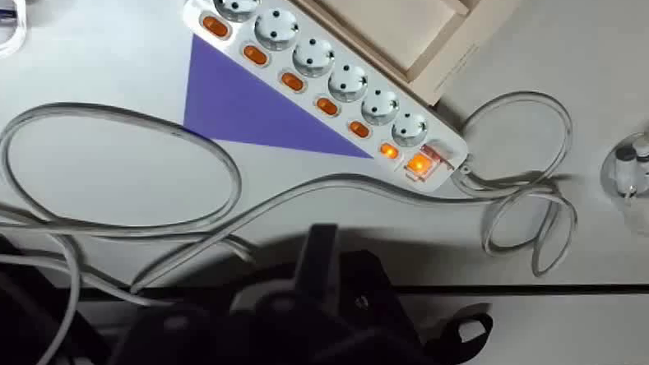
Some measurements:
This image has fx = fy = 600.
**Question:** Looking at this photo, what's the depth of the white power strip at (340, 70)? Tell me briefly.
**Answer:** Roughly 58.9 cm.

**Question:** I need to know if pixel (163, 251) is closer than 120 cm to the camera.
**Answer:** Yes

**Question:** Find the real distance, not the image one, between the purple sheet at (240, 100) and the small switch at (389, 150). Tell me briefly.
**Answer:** That's roughly 15.8 cm.

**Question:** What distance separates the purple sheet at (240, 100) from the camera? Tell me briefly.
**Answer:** Roughly 61.5 cm.

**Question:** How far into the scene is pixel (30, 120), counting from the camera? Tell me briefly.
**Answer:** 59.1 cm.

